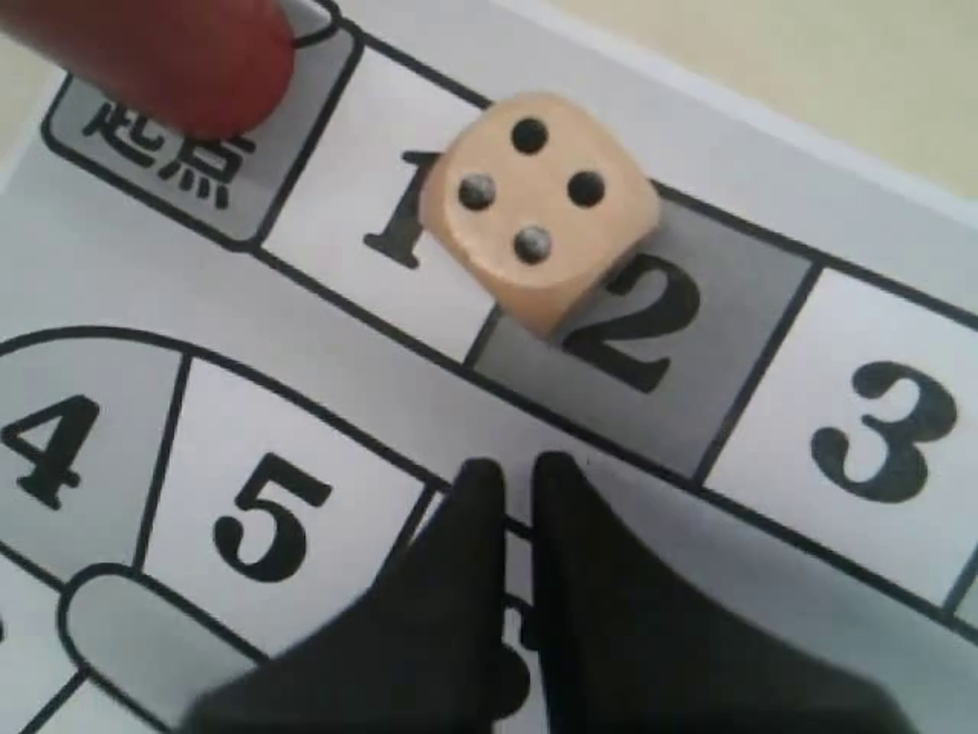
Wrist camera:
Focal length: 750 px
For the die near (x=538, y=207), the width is 3.1 cm.
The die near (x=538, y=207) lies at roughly 11.2 cm from the camera.
